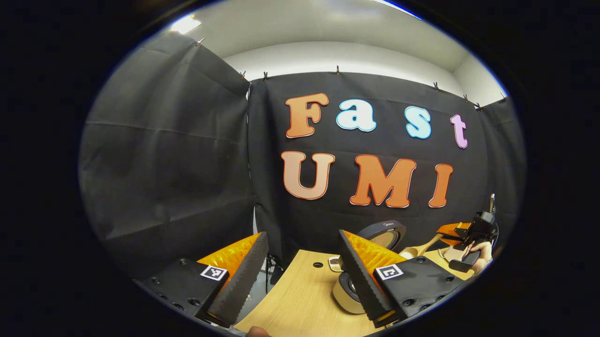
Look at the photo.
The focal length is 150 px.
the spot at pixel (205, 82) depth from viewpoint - 53.0 cm.
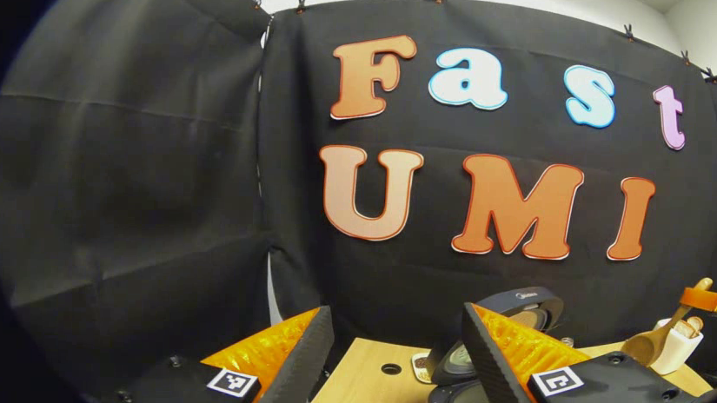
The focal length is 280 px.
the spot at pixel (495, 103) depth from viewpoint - 68.7 cm.
